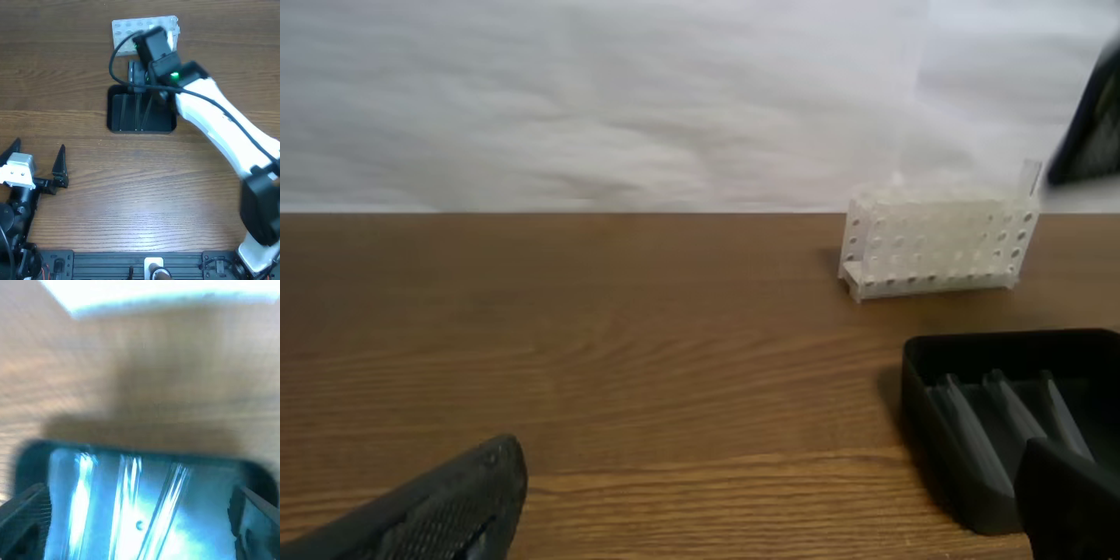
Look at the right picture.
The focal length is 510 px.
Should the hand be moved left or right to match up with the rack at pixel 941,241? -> right
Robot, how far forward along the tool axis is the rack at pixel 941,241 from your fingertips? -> 37.3 cm
